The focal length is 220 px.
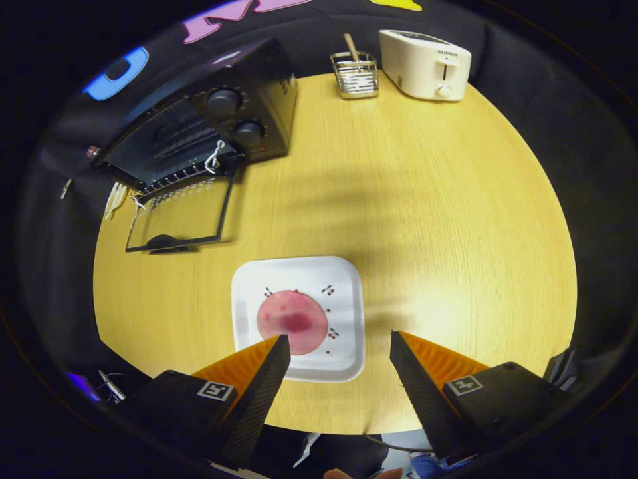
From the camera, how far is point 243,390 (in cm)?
7.0

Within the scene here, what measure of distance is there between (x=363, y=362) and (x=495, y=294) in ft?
0.577

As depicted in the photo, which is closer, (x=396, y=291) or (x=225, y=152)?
(x=396, y=291)

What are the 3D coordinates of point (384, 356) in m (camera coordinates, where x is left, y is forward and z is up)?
(-0.068, 0.195, -0.144)

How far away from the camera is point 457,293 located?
195 millimetres

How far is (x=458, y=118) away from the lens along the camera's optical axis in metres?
0.255

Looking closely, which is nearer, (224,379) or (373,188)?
(224,379)

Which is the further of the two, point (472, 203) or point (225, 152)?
point (225, 152)

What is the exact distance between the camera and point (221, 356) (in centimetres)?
23.8

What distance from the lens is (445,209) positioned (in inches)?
8.81

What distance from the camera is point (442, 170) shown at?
238mm

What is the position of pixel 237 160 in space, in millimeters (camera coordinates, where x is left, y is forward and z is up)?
(118, 277, 129)

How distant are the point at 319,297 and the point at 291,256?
6.4cm

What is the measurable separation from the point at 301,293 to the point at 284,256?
54 mm

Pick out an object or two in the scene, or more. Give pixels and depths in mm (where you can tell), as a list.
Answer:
- small wire basket (356,74)
- white square plate (343,319): 216 mm
- round wooden table (440,219): 222 mm
- black toaster oven (207,126)
- white pop-up toaster (426,64)

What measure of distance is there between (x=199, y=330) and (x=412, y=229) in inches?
12.84

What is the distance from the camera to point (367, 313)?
21.3 centimetres

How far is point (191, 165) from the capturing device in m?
0.271
